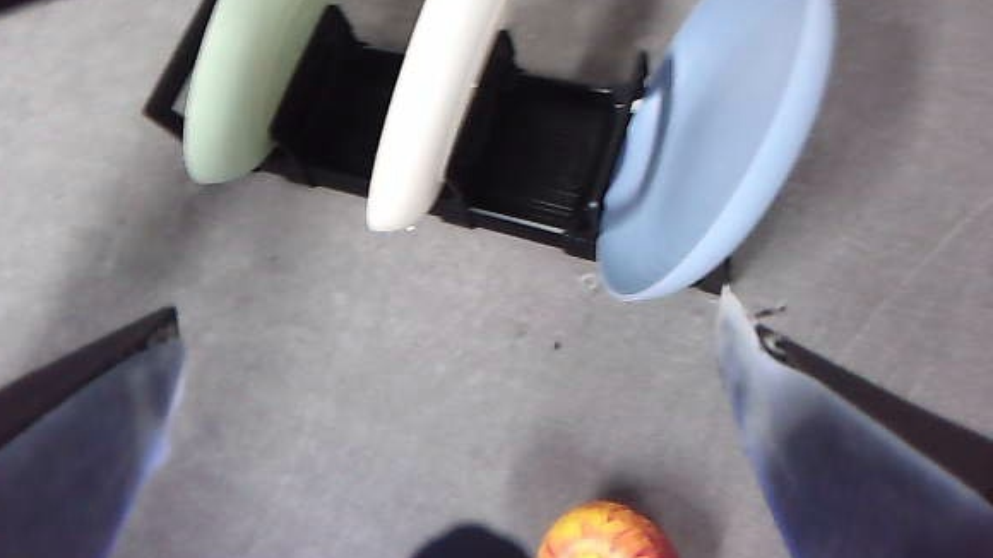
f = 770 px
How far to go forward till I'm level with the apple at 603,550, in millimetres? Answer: Roughly 161 millimetres.
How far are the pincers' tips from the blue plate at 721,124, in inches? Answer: Approximately 12.3 inches.
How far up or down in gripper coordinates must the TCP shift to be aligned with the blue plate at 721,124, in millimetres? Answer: Move the gripper 47 millimetres down.
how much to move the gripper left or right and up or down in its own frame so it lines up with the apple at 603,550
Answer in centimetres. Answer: The gripper should go 6.8 centimetres right and 22.2 centimetres down.
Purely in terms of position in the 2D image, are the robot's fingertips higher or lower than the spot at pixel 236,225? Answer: In the 2D image, the robot's fingertips appear lower than the spot at pixel 236,225.
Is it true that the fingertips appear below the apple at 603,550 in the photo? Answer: No.
